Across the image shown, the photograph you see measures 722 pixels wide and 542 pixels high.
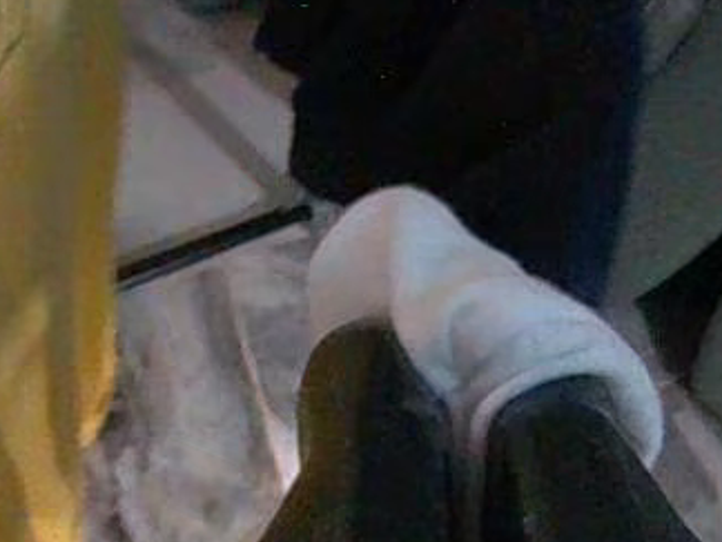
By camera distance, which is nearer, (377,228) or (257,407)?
(377,228)

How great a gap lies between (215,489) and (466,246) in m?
0.787

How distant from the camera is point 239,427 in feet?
2.920

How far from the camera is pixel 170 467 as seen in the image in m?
0.847

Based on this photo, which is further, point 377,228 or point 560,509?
point 377,228

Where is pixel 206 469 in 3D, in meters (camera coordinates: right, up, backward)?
(-0.146, -0.188, -0.853)

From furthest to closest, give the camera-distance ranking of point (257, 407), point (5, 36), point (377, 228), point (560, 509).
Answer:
point (257, 407) > point (5, 36) > point (377, 228) > point (560, 509)

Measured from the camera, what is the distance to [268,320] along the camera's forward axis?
98.3 centimetres

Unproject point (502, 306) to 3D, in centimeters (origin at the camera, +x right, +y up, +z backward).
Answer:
(1.3, -0.3, -8.3)

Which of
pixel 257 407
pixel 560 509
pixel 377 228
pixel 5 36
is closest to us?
pixel 560 509

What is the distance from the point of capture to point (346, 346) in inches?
3.45

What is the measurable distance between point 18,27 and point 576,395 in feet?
0.997

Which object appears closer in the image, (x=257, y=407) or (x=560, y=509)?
(x=560, y=509)

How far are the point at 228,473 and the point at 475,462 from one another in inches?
31.84

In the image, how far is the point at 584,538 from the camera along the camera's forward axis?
0.062 metres

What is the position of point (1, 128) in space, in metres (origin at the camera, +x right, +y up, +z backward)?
(-0.124, 0.049, -0.320)

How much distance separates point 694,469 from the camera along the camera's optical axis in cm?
100.3

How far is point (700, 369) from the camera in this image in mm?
994

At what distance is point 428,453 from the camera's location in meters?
0.073

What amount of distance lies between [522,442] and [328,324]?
3.4 centimetres

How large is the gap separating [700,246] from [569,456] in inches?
36.67

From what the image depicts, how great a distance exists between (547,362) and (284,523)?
0.027 m

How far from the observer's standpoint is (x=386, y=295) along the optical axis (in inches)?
3.64
